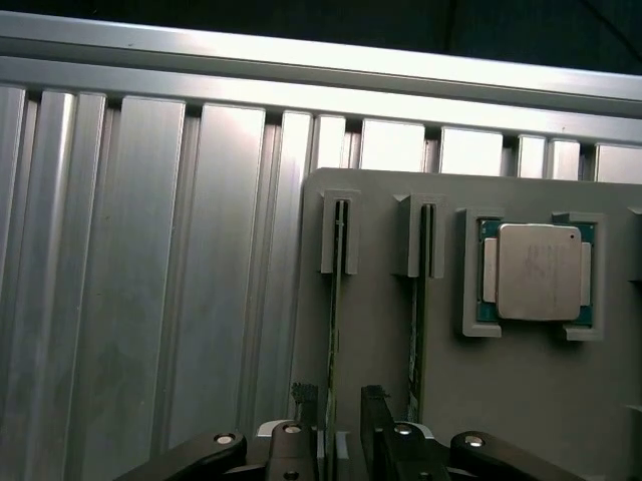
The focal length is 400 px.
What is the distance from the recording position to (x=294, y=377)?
0.187 metres

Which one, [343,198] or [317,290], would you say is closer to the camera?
[343,198]

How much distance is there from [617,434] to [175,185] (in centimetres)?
24.5

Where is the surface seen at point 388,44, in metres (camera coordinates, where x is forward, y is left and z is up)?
(1.070, -0.187, 0.547)

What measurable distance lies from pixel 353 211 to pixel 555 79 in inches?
5.19

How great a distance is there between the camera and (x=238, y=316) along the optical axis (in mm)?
191

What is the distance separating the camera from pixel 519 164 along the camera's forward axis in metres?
0.198

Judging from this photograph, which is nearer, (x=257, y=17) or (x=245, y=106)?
(x=245, y=106)

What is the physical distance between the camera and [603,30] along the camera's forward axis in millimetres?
1107

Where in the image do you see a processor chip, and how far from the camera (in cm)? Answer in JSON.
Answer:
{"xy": [538, 271], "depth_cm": 17.4}

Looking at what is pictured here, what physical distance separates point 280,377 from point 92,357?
9.1 centimetres

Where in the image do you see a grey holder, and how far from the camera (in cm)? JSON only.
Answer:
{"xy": [371, 301], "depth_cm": 18.5}

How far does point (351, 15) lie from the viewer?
1071mm

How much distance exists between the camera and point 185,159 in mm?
195

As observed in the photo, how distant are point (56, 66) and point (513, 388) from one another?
271mm

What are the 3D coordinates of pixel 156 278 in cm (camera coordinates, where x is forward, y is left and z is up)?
(19.1, 7.9, -1.6)

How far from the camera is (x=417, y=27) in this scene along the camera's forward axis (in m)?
1.077

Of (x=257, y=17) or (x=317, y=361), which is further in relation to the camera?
(x=257, y=17)

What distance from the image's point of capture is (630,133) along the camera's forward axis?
0.656 feet
